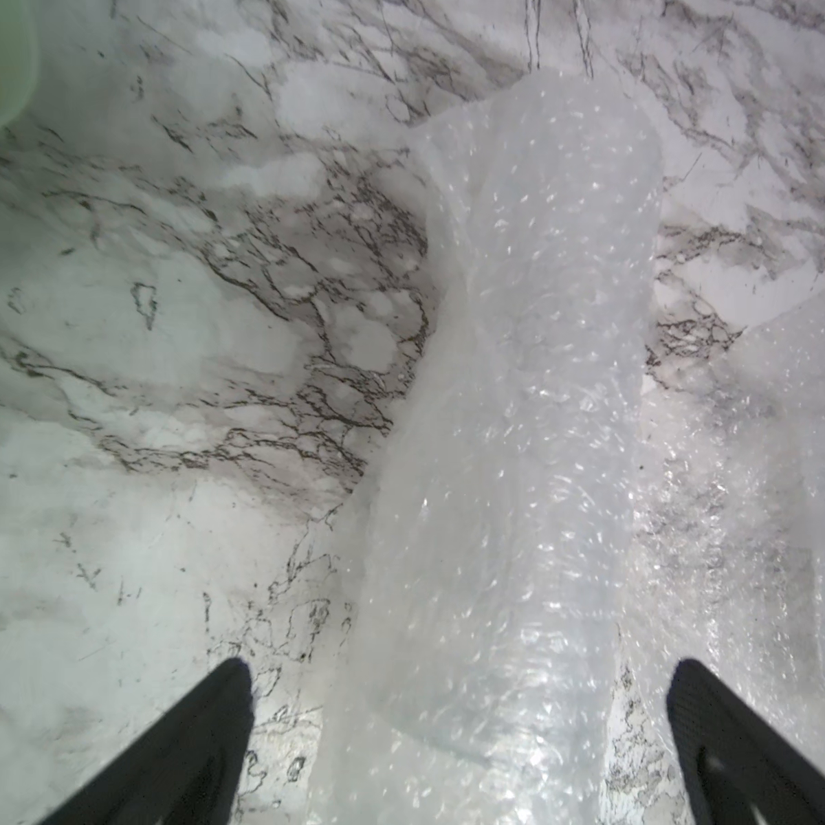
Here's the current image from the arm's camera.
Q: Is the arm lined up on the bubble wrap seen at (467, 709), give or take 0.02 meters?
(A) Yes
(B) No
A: (B)
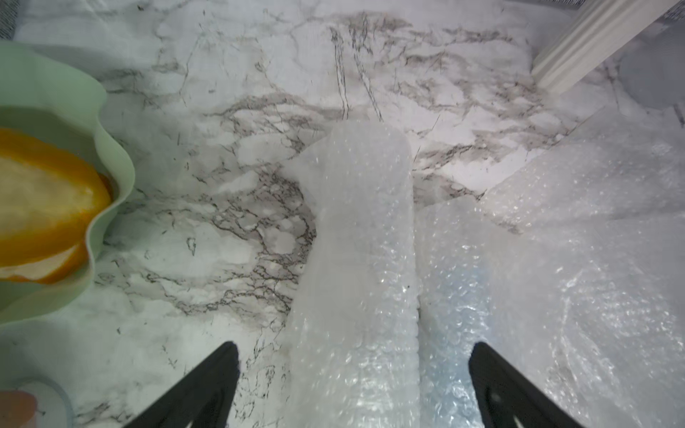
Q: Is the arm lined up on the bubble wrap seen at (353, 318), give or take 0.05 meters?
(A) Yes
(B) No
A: (A)
